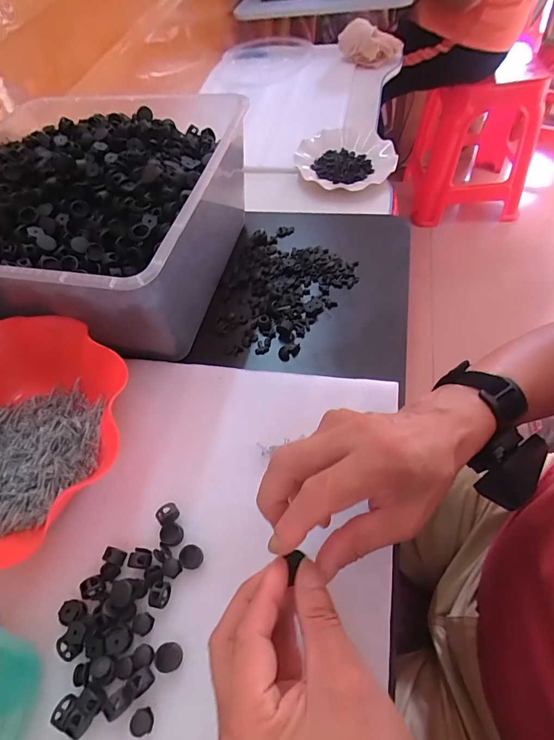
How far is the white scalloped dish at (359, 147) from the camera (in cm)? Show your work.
Edge pixels: (294, 154), (397, 162)
Physical size ≈ 19.6 cm
Apparent size = √((397 − 294)² + (162 − 154)²) = 103 px
Focal length ≈ 400 px
Depth = focal length × physical size / apparent size = 400 × 19.6 / 103 = 76.1 cm
